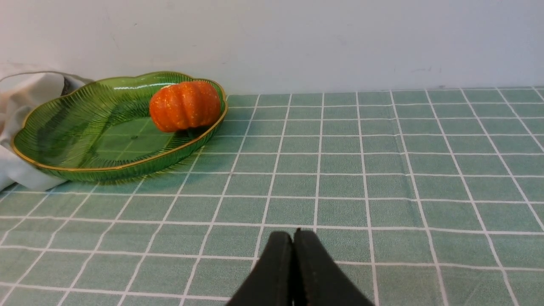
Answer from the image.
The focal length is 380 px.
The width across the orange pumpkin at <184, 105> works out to 0.055 m.
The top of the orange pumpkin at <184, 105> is 0.065 m above the tabletop.
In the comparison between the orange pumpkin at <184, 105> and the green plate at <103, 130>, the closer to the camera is the orange pumpkin.
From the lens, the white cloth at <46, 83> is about 0.559 m away.
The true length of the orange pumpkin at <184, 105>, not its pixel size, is 0.086 m.
